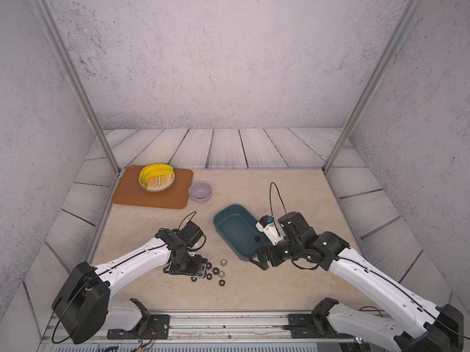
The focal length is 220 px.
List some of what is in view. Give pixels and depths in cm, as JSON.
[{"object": "yellow banana bunch", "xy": [152, 169], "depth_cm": 115.8}, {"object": "brown rectangular mat", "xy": [129, 192], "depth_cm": 113.0}, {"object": "patterned round plate", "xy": [162, 182], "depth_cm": 116.0}, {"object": "aluminium base rail", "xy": [184, 326], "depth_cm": 75.7}, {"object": "lilac plastic bowl", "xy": [200, 191], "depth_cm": 109.0}]
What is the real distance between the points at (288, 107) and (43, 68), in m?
0.936
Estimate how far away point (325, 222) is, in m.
1.019
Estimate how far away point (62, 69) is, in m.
0.828
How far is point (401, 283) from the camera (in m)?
0.795
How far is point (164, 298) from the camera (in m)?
0.815
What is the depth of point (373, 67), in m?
0.864
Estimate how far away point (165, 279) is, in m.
0.855
